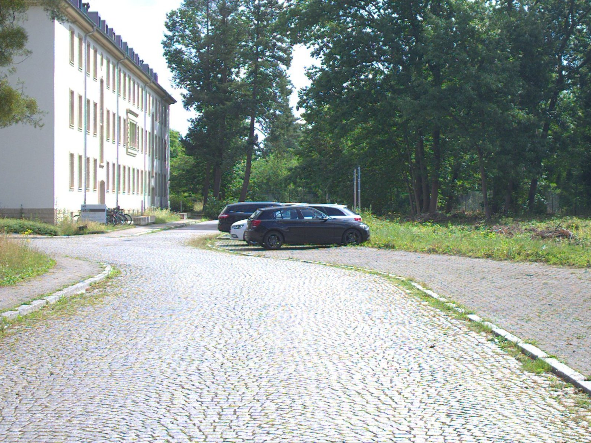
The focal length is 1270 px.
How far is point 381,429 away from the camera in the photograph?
8.85 metres

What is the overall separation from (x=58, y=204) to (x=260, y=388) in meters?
57.6

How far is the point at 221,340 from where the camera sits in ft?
46.3

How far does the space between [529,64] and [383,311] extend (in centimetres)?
6191

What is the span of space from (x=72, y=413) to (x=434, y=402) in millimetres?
2816

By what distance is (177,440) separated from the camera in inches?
326

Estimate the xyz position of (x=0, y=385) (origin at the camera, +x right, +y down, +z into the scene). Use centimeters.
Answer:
(-251, 139, 1081)

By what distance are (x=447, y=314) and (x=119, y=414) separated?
981 cm

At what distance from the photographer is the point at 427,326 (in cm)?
1652

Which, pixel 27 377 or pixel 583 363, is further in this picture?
pixel 583 363

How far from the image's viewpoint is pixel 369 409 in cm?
973

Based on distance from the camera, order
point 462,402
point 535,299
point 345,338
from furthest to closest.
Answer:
1. point 535,299
2. point 345,338
3. point 462,402

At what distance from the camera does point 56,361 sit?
12.5m

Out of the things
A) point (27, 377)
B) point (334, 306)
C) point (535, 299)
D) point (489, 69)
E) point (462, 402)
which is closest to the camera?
point (462, 402)

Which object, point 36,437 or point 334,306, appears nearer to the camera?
point 36,437

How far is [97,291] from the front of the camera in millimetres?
22771

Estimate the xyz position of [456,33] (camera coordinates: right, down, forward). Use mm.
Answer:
(10014, -11594, 78423)

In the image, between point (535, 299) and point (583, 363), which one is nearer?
point (583, 363)

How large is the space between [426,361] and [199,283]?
471 inches

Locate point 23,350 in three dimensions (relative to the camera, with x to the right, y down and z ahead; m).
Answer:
(-2.89, 1.37, 13.53)

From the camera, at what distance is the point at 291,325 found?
1592cm

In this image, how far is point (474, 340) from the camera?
49.0 ft

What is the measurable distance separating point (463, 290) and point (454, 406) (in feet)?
44.1
